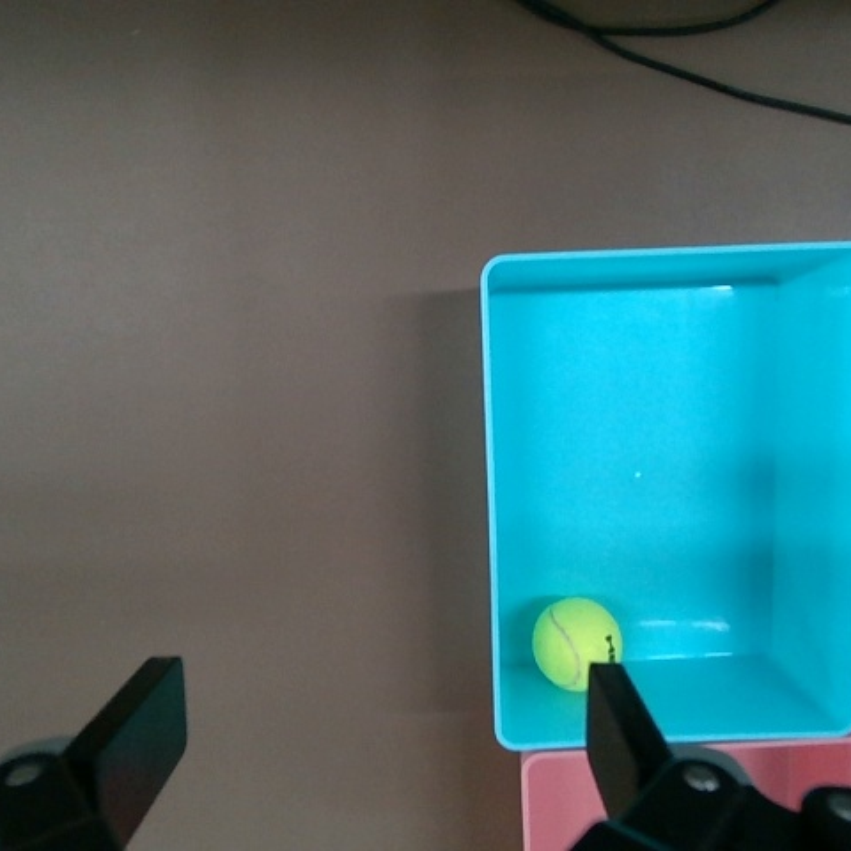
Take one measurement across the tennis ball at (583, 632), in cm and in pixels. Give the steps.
Actual span ~ 6.5 cm
Edge pixels: (541, 672), (607, 610)
Apparent span = sqrt((607 - 541)**2 + (672 - 610)**2) = 91 px
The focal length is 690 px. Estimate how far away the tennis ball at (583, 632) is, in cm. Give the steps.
Distance from the camera = focal length * actual span / apparent span = 690 * 6.5 / 91 = 49.3 cm
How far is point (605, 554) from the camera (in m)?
0.535
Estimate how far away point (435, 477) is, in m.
0.529
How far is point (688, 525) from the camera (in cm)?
53.2
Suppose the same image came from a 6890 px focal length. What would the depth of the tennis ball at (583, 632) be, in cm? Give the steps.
Distance from the camera = focal length * actual span / apparent span = 6890 * 6.5 / 91 = 492.1 cm
